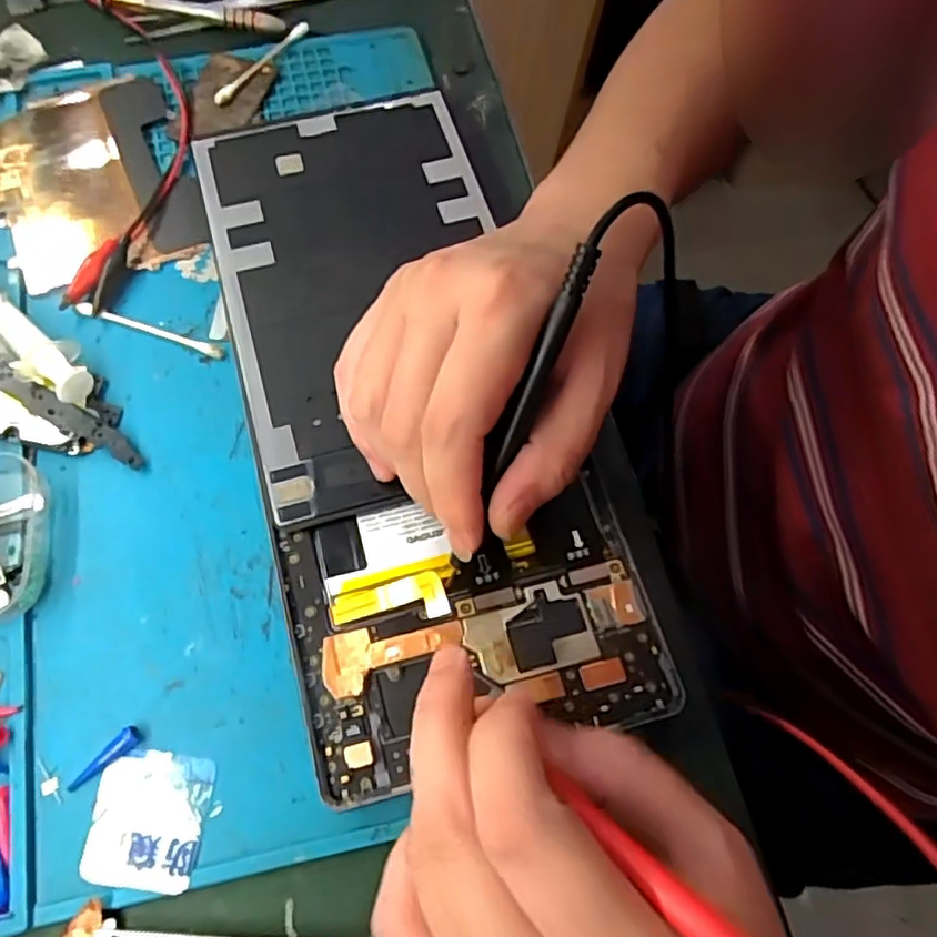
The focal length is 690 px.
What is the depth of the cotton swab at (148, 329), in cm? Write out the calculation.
Opposite edges: (78, 304), (224, 355)
Real size ≈ 6.6 cm
Apparent size = √((224 - 78)² + (355 - 304)²) = 155 px
Distance from the camera = focal length · real size / apparent size = 690 · 6.6 / 155 = 29.4 cm
